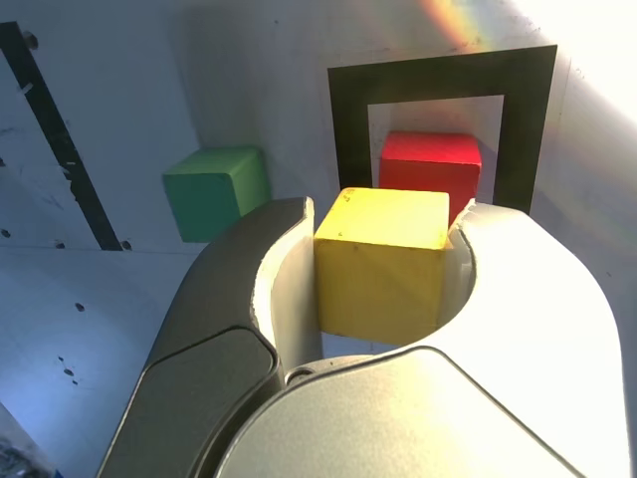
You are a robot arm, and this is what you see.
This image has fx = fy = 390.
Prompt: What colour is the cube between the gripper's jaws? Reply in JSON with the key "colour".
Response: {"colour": "yellow"}

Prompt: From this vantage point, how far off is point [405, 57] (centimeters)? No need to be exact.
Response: About 17 centimetres.

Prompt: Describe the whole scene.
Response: A gripper has its two jaws around a yellow cube above a pale surface. Beyond it, a red cube sits within a black outline that looks like tape, and a green cube sits to the left. Another black strip runs along the left side, and bright light glares in the upper right.

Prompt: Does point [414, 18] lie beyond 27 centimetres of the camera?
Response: No.

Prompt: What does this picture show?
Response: It shows a gripper with a yellow cube between its jaws, with a red cube and a green cube on the pale surface beyond.

